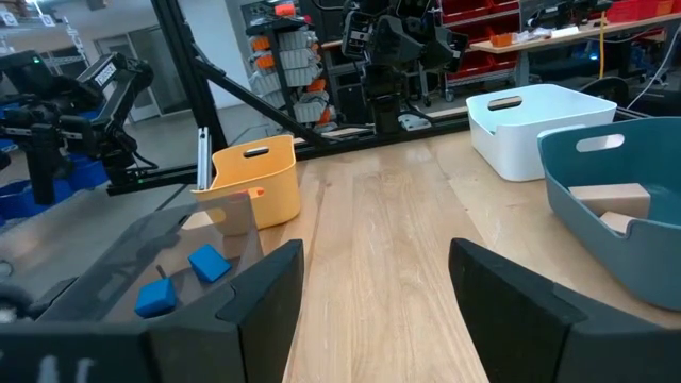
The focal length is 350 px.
If the blue bar block near 211,266 tows the tan block near 623,198 behind it, which way is the pair heading in the image, right or left?

left

For someone standing across from the camera and looking straight back at it, is the blue bar block near 211,266 to the left or right of the tan block near 623,198?

right

